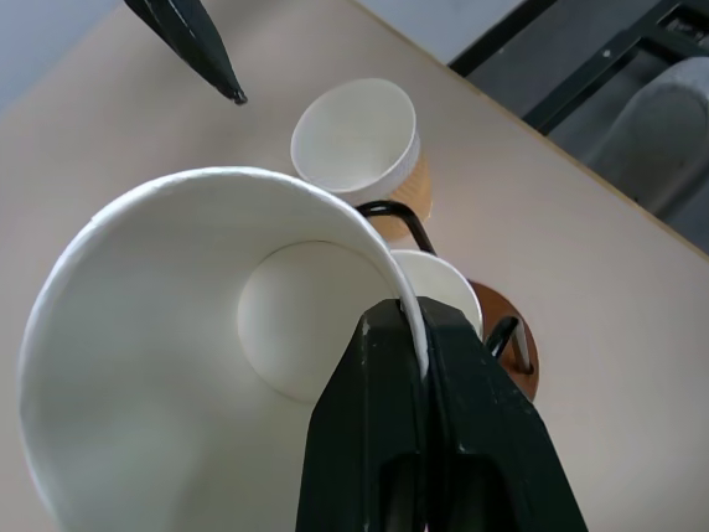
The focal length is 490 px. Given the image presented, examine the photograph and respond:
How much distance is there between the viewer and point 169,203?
0.234ft

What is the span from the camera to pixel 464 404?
0.062 meters

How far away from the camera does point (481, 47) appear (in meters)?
1.077

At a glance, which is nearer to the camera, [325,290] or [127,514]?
[127,514]

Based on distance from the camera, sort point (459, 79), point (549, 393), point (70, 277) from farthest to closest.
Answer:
point (459, 79) → point (549, 393) → point (70, 277)

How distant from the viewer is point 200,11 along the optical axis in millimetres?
144

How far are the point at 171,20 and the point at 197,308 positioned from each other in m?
0.079

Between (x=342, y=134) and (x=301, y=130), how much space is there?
24 mm

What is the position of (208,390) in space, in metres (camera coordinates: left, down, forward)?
(0.039, 0.033, 0.130)

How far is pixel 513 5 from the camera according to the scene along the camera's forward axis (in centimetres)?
105.9

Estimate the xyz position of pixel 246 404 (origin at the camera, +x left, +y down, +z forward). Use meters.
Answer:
(0.031, 0.040, 0.138)

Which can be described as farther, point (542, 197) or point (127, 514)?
point (542, 197)

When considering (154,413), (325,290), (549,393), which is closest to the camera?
(154,413)

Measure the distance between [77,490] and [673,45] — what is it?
1.181 metres

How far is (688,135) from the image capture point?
42.4cm

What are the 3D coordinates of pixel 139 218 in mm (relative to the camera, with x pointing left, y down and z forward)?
(32, -7, 72)

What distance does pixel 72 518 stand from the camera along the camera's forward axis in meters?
0.076

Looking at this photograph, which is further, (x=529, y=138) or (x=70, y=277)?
(x=529, y=138)

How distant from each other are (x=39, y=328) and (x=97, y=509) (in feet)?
0.107

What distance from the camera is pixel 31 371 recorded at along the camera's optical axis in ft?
0.244

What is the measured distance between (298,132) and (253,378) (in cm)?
17.3

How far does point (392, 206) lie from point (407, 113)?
0.085m

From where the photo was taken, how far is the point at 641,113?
1.453 feet
